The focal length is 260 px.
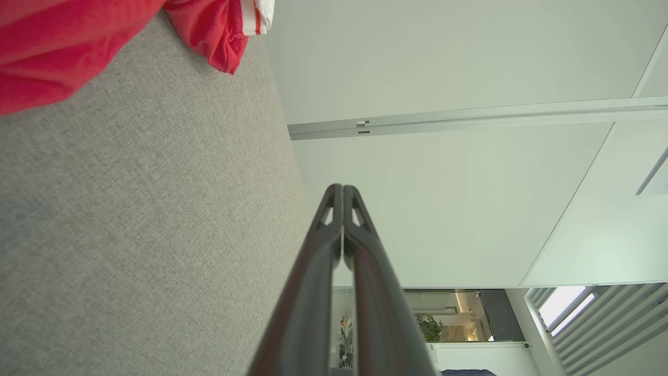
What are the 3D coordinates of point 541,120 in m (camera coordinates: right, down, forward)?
(0.582, -0.166, 0.690)

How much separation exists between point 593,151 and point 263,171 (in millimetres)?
990

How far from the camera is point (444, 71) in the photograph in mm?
630

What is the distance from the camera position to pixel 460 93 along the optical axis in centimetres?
66.1

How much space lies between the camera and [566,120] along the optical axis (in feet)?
2.238

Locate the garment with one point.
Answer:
[68,42]

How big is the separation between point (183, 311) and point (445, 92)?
0.712 metres

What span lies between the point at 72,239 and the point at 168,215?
1.95 inches

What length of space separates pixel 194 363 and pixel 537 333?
4.076 meters

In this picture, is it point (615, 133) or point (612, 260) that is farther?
point (612, 260)

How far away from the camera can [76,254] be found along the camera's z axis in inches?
4.14

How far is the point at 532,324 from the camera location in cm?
301.2

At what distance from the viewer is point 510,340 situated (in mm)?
3149

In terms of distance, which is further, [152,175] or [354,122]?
[354,122]

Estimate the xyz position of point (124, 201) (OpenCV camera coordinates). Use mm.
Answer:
(-105, 10, 126)

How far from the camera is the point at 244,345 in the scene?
0.229 m

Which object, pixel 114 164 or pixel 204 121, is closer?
pixel 114 164

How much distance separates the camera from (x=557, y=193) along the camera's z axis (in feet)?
2.793
